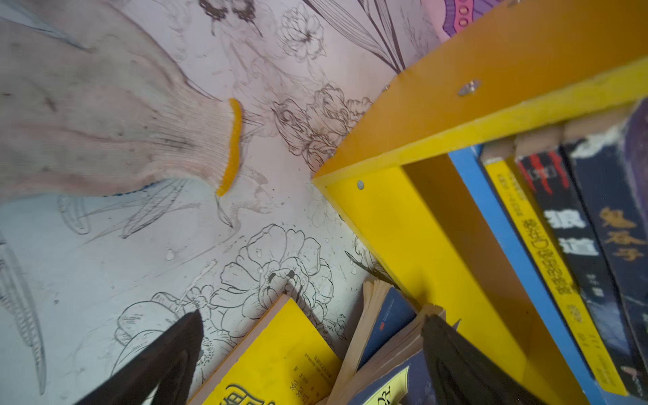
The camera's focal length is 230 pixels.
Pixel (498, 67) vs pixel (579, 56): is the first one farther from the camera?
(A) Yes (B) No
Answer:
(A) Yes
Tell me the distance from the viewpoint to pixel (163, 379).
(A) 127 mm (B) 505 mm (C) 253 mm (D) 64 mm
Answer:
(D) 64 mm
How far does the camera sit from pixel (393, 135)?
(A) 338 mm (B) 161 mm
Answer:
(B) 161 mm
